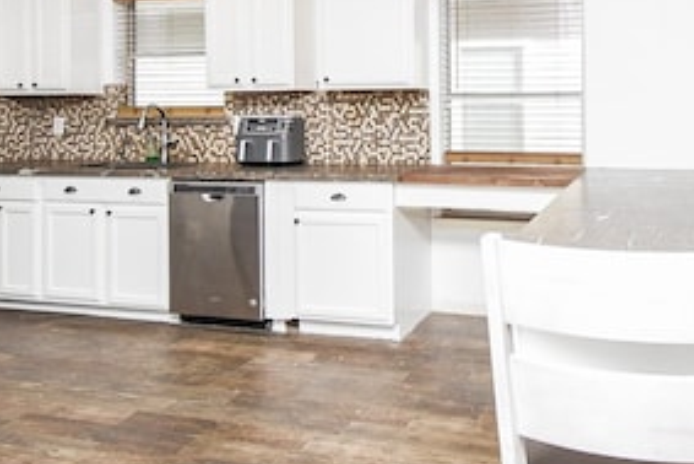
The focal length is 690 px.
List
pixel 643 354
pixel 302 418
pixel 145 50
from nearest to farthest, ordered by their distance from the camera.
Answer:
pixel 643 354
pixel 302 418
pixel 145 50

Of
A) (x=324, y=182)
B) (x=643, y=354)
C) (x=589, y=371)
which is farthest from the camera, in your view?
(x=324, y=182)

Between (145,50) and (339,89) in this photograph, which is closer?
(339,89)

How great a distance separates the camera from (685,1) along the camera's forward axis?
11.5 ft

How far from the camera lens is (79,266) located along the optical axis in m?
4.60

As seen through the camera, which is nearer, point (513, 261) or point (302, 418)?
point (513, 261)

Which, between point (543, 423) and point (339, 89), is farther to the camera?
point (339, 89)

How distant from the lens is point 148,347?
4.06 m

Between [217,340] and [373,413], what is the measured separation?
4.48ft

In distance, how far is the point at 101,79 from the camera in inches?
201

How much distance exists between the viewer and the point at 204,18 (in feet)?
15.3

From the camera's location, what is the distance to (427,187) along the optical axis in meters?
3.75

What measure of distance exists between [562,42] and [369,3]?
118 cm

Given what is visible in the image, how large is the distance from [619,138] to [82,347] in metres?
3.16

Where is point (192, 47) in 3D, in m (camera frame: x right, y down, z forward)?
(-1.03, -1.28, 4.86)

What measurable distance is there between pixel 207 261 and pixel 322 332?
778 mm

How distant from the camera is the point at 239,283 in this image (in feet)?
13.7

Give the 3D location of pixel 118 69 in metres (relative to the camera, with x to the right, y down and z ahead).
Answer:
(-1.56, -1.16, 5.08)

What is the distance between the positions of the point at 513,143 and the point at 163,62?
253 cm

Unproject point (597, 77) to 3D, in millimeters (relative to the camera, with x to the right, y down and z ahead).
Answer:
(1466, -897, 3783)

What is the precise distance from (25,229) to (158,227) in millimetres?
936

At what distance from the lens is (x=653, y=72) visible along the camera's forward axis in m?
3.64

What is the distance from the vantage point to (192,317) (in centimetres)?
443
